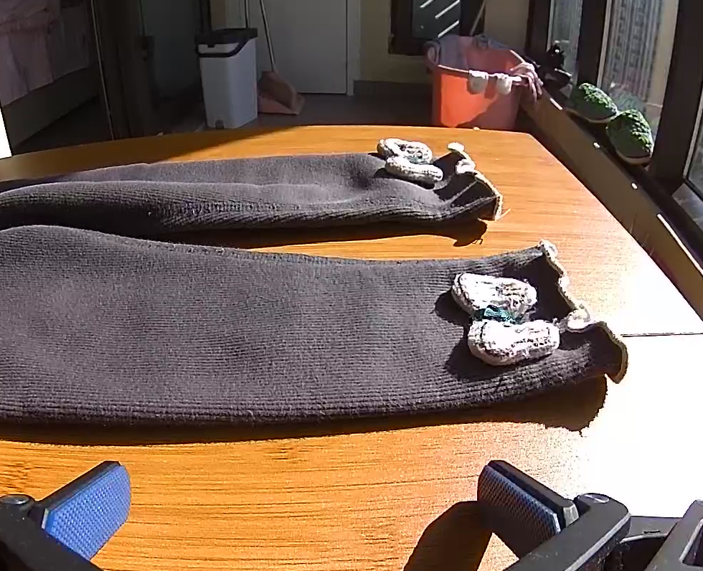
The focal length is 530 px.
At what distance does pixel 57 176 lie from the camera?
32.4 cm

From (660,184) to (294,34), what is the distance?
1.727 metres

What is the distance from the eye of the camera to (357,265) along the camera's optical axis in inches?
9.33

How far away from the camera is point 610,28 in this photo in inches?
60.37

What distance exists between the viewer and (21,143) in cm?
170.8

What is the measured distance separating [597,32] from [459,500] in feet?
6.262

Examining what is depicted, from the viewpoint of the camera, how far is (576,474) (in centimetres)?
15.9

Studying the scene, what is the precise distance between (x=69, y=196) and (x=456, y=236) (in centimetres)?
20.4

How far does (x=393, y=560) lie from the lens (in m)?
0.133

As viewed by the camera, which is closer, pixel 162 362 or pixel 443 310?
pixel 162 362

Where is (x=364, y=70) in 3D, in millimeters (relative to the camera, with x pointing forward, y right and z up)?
(2399, 74, 1020)

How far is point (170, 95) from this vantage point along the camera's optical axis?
203.4 centimetres

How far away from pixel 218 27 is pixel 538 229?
7.660 ft

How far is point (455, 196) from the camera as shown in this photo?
29.8 cm

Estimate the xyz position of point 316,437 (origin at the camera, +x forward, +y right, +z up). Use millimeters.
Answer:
(168, -11, -49)

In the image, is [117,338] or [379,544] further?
[117,338]

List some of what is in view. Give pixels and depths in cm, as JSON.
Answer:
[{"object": "dark knit trousers", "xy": [125, 310], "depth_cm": 20.9}, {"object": "pale crocheted bow", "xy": [501, 318], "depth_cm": 20.4}, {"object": "wooden bench", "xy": [312, 497], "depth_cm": 14.9}]

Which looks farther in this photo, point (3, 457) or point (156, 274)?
point (156, 274)
